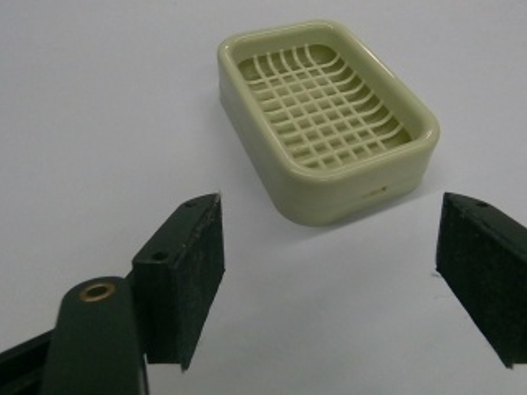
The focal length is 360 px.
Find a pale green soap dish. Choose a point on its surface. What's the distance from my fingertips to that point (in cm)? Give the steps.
Where the fingertips would meet: pixel (323, 221), depth ≈ 11.4 cm
Pale green soap dish: pixel (338, 129), depth ≈ 19.7 cm
Forward = object depth − fingertip depth = 19.7 − 11.4 = 8.3 cm
Right of the fingertips ≈ 1.5 cm
Down from the fingertips ≈ -4.5 cm
Total distance = √(forward² + right² + down²) = √(8.3² + 1.5² + (-4.5)²) = 9.6 cm
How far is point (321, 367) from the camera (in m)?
0.137
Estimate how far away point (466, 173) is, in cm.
19.9
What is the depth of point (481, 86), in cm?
24.7
